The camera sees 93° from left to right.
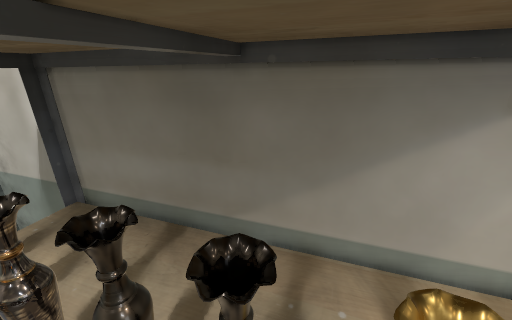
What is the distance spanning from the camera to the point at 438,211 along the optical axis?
16.24 inches

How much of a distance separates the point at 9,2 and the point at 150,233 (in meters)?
0.55

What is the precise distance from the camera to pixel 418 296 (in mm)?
156

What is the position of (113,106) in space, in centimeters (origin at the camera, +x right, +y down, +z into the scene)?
(-33.6, -12.6, 57.7)

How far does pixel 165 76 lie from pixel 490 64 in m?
0.53

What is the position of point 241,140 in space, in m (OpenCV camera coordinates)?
(-0.029, -0.039, 0.493)

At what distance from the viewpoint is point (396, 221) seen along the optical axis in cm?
44.2

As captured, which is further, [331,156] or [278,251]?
[278,251]

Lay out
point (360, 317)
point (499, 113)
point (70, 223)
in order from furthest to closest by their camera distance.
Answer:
point (360, 317) > point (499, 113) > point (70, 223)

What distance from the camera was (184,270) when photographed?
486mm

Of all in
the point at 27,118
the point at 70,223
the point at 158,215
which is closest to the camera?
the point at 70,223

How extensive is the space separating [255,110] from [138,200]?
1.396 ft

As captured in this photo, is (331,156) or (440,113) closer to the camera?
(440,113)

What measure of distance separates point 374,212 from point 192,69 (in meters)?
0.44

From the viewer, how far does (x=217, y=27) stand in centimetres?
26.0

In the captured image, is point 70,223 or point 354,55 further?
point 354,55

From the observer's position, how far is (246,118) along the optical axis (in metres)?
0.47

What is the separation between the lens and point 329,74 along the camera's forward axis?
15.64 inches

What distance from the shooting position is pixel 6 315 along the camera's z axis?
27.7cm

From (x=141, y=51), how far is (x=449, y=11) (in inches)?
19.56

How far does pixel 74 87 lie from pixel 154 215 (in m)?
0.37

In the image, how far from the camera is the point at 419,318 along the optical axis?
145 millimetres

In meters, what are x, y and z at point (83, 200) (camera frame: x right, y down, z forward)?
(-0.521, 0.122, 0.739)
